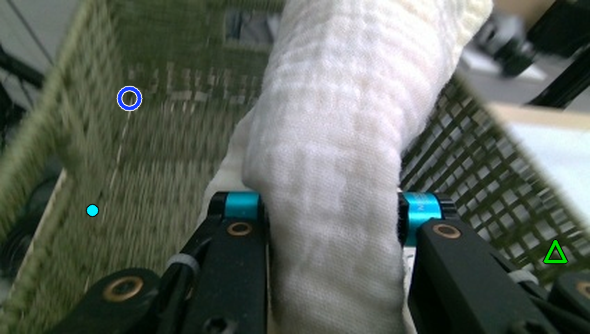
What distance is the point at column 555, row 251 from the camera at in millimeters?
roughly 162 millimetres
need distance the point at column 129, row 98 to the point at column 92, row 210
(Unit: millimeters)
roughly 123 millimetres
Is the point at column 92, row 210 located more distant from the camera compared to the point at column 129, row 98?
no
